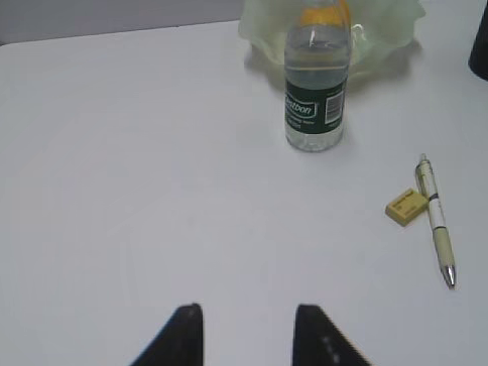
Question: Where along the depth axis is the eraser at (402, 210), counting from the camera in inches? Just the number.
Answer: 17.0

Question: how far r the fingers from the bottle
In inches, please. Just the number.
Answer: 14.1

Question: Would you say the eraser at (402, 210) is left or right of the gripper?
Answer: right

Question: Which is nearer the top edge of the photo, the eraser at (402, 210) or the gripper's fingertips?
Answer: the eraser at (402, 210)

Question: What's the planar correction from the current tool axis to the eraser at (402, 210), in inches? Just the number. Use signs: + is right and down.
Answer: 5.5, 3.3

